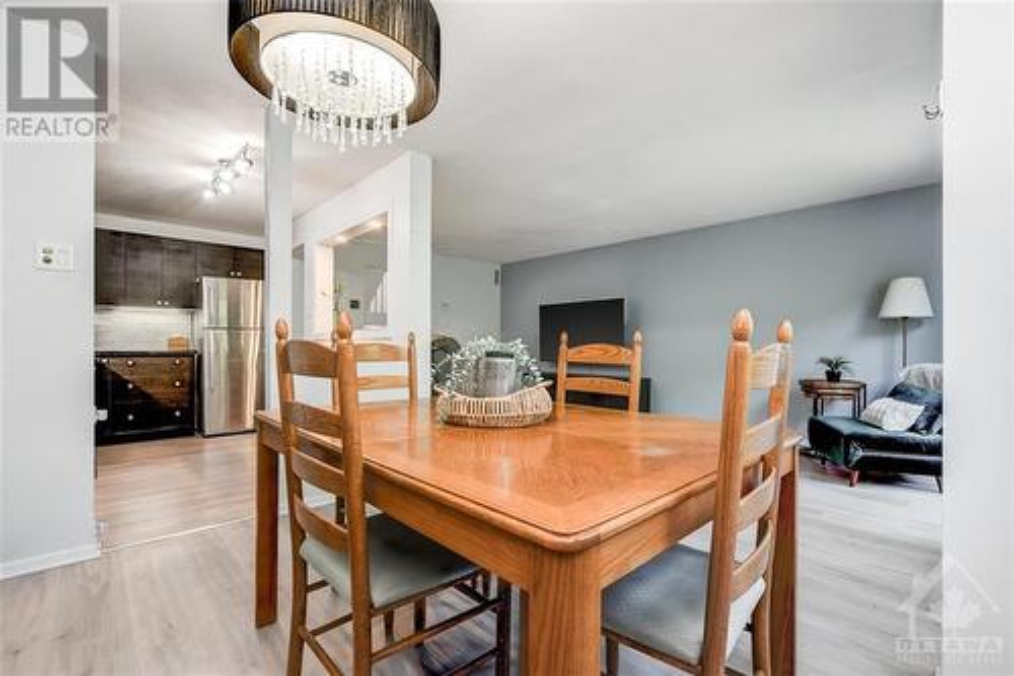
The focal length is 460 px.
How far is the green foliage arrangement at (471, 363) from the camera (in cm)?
153.4
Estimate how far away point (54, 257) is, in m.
2.047
